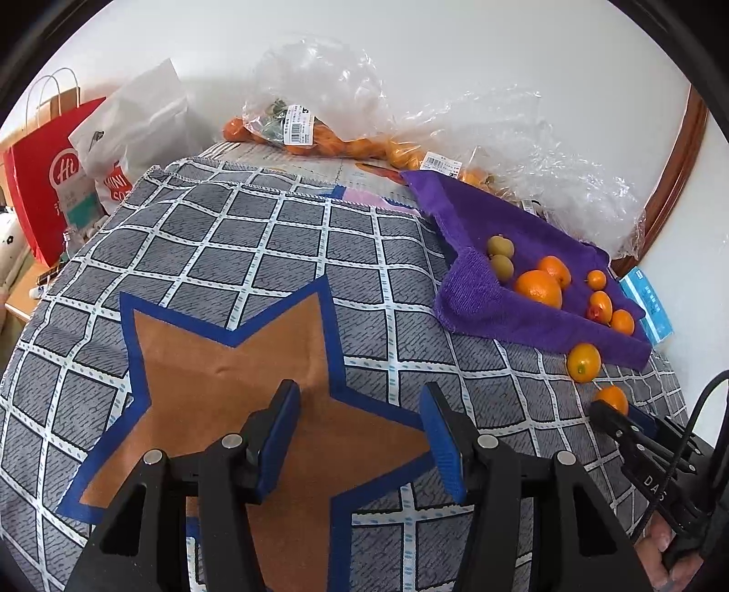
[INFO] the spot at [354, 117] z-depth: 23.0 cm
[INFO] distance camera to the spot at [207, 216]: 18.4 cm
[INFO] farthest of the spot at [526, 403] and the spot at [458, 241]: the spot at [458, 241]
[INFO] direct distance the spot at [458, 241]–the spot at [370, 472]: 15.9 cm
